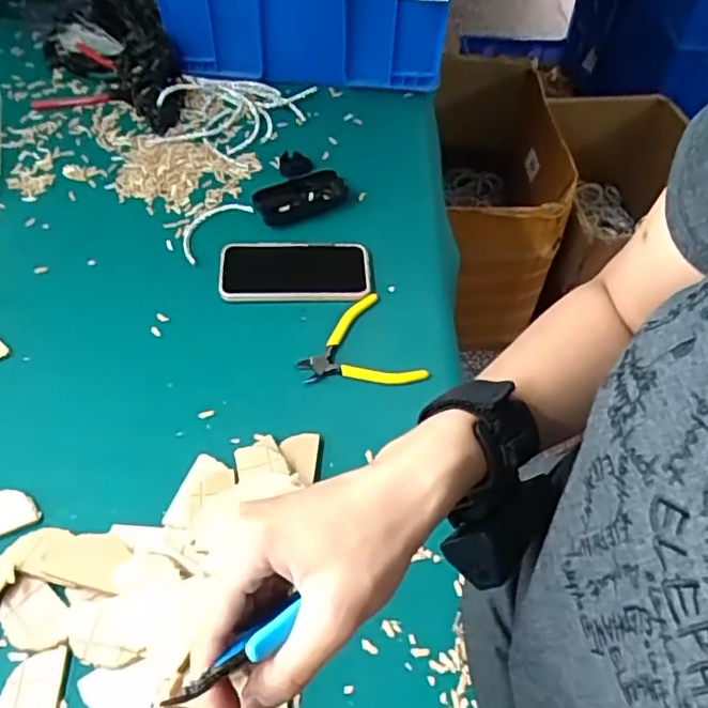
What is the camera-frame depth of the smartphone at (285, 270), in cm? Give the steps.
Edge pixels: (218, 272), (371, 272)
Real size across the line of sight ≈ 17.0 cm
Size in pixels = 371 − 218 = 153 px
Focal length ≈ 620 px
Distance from the camera = focal length × real size / size in pixels = 620 × 17.0 / 153 = 68.9 cm
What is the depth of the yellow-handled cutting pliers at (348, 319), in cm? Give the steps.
Edge pixels: (298, 369), (427, 369)
Real size across the line of sight ≈ 13.1 cm
Size in pixels = 427 − 298 = 129 px
Distance from the camera = focal length × real size / size in pixels = 620 × 13.1 / 129 = 63.0 cm
